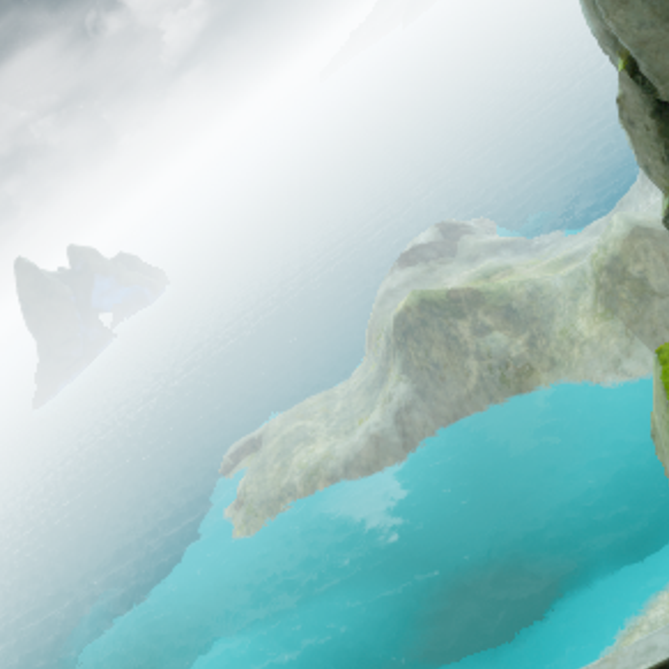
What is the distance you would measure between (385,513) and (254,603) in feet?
37.1

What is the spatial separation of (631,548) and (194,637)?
31.3 m

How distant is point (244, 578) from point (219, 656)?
848 centimetres

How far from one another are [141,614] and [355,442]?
23602 millimetres

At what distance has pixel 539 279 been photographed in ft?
175

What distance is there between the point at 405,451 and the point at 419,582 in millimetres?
8506

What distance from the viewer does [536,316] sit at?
170 ft

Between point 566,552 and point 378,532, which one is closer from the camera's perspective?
point 566,552

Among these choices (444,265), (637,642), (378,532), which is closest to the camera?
(637,642)

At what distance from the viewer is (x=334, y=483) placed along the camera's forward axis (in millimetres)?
56816

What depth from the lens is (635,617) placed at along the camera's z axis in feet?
110

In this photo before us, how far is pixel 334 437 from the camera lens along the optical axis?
6057cm

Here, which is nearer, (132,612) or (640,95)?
(640,95)

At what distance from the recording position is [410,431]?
5432cm

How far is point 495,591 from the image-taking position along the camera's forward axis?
46912 millimetres

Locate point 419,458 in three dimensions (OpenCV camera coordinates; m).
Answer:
(4.99, 7.85, 53.41)

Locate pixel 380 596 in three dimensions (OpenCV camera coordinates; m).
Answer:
(2.05, 15.28, 48.61)

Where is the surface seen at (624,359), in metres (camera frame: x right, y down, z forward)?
(15.49, 0.89, 46.39)

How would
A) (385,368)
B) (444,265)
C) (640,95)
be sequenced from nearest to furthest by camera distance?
(640,95)
(385,368)
(444,265)

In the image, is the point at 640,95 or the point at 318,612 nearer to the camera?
the point at 640,95

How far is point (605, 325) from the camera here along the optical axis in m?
48.0

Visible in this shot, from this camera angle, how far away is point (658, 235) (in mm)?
46442

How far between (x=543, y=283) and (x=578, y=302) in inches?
122
